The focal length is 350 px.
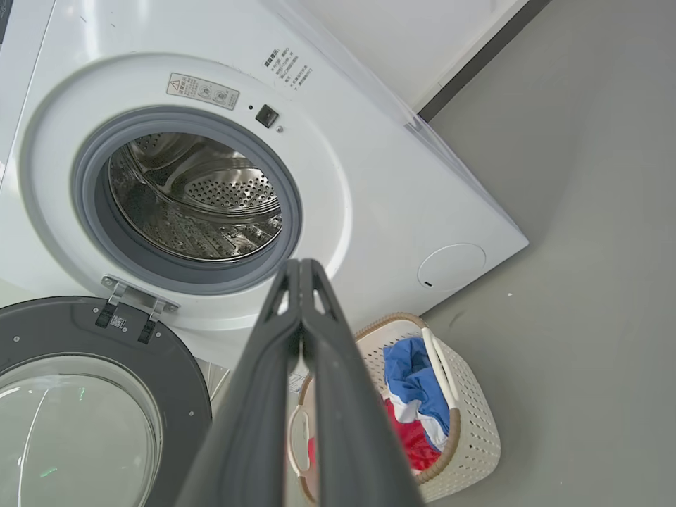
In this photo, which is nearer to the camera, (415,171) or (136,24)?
(136,24)

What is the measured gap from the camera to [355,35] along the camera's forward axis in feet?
2.873

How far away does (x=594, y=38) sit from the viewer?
73.2 cm

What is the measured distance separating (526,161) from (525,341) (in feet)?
1.188

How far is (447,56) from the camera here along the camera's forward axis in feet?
3.077

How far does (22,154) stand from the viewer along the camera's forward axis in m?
0.395

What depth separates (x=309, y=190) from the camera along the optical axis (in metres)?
0.499

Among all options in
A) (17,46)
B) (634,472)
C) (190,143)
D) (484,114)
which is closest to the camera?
(17,46)

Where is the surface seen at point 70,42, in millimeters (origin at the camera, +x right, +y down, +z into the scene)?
(-280, -222, 323)

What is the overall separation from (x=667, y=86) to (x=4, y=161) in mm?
982

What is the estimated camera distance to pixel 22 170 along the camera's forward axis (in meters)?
0.409

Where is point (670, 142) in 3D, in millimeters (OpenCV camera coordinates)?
(481, -161, 542)

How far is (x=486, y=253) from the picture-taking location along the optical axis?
603mm

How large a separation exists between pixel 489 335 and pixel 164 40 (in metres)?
0.622

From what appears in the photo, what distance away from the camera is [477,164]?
82.3 centimetres

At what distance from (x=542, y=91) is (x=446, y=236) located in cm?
46.3

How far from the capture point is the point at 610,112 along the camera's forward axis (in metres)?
0.637

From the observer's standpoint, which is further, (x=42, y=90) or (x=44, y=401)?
(x=44, y=401)

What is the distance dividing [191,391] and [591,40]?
3.413 ft

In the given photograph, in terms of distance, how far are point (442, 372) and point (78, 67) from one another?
0.558 meters

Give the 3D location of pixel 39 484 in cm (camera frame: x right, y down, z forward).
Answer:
(-42.9, 33.5, 43.8)

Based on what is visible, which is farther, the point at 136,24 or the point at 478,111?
the point at 478,111

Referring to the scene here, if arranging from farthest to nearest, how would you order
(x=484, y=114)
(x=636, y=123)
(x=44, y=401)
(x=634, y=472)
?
1. (x=484, y=114)
2. (x=636, y=123)
3. (x=44, y=401)
4. (x=634, y=472)
